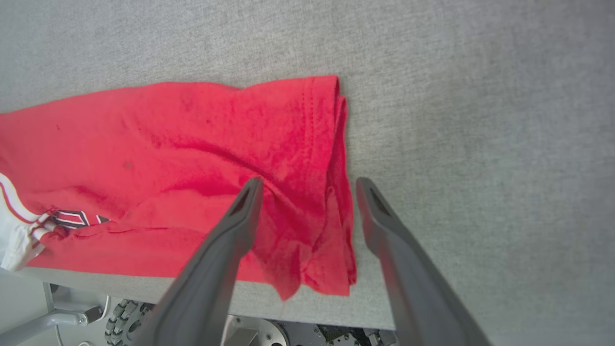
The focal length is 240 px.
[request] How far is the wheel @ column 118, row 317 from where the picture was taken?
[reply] 19.5 inches, roughly.
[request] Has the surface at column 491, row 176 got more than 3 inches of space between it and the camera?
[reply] Yep.
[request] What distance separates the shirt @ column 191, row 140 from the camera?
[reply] 6.1 inches.
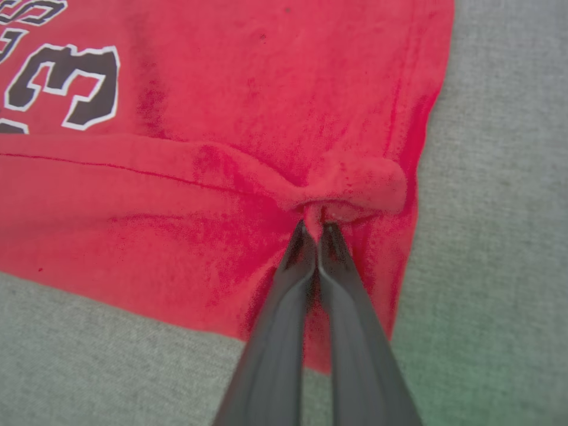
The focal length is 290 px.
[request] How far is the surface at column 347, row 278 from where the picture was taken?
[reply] 2.9 inches, roughly.
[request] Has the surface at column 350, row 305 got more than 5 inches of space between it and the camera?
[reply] Nope.
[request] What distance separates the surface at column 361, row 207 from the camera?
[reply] 3.8 inches.
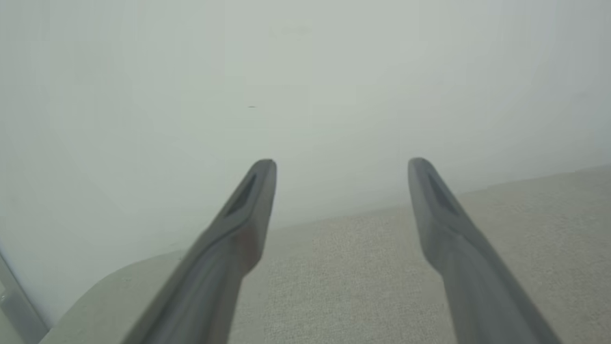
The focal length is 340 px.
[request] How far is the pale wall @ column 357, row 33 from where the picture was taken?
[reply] 22.7 inches, roughly.
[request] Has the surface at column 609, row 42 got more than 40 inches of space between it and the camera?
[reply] Nope.
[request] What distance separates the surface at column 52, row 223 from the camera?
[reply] 30.4 inches.
